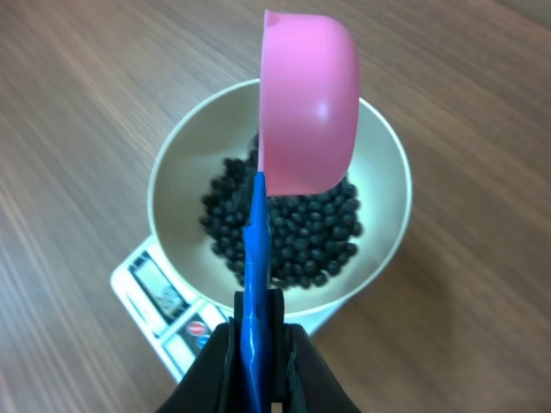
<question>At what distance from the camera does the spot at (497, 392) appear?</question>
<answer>27.0 centimetres</answer>
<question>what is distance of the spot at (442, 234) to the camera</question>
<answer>31.4 centimetres</answer>
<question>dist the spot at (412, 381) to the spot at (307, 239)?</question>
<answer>13.2 centimetres</answer>
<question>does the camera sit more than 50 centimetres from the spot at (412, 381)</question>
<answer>no</answer>
